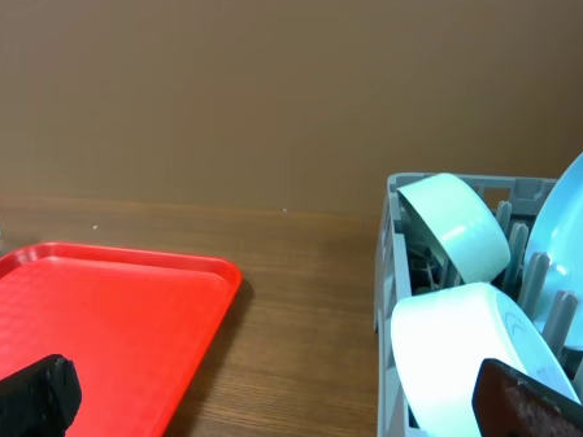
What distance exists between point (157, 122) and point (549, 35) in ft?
1.72

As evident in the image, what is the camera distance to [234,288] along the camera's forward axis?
44.3 cm

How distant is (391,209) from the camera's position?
39.3 cm

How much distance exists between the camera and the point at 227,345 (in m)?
0.38

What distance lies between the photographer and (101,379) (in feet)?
1.10

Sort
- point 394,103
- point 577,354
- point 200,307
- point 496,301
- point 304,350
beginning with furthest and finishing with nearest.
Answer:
point 394,103
point 200,307
point 304,350
point 577,354
point 496,301

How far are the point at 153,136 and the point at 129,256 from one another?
223mm

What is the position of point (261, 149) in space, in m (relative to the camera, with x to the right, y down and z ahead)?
(-0.045, -0.101, 0.623)

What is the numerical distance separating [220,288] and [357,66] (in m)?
0.33

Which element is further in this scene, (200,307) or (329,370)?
(200,307)

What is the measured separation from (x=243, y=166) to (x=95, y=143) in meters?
0.25

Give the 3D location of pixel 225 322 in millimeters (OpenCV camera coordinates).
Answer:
(-65, 101, 408)

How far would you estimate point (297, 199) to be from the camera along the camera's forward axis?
64.4 centimetres

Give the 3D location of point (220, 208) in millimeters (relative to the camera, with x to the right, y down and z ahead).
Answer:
(-114, -16, 664)

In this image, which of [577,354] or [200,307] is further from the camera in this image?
[200,307]

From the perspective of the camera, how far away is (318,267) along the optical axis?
1.637 ft

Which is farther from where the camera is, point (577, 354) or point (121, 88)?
point (121, 88)

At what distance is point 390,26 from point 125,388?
493 millimetres

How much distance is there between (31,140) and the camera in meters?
0.68

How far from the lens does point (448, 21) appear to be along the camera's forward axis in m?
0.51

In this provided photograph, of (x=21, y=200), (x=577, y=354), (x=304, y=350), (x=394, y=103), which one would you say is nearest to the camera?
(x=577, y=354)

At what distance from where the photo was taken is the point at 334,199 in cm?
63.4

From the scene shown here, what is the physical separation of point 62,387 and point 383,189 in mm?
564
